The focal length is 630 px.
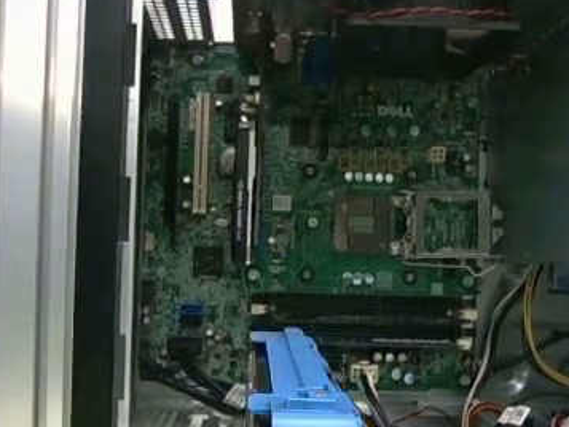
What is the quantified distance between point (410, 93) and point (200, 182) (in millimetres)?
168

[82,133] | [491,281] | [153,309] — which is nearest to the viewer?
[82,133]

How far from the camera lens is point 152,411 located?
438mm

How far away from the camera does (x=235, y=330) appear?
45.2 cm

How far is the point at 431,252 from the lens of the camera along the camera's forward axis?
462mm

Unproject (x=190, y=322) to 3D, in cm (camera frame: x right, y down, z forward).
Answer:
(-6.7, 7.8, 44.4)

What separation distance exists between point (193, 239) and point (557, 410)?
285mm

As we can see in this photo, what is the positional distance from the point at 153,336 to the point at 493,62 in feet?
0.967

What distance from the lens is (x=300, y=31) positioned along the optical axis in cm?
42.6

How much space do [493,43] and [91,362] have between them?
276 mm

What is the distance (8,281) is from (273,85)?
24.6 cm

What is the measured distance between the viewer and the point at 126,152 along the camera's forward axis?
12.04 inches

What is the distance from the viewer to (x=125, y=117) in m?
0.305

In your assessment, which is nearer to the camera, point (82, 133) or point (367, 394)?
point (82, 133)

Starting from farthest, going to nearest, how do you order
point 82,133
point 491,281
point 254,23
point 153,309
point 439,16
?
point 491,281 → point 153,309 → point 254,23 → point 439,16 → point 82,133

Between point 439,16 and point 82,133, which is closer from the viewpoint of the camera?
point 82,133

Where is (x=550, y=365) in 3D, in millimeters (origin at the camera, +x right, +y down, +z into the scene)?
(199, 114, 472)

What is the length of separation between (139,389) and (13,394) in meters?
0.098

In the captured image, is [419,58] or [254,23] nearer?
[419,58]

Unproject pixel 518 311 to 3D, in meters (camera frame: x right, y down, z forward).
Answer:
(0.174, 0.073, 0.472)

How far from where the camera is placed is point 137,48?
0.311 meters

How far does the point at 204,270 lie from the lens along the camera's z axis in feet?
1.487

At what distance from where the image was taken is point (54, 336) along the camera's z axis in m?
0.463
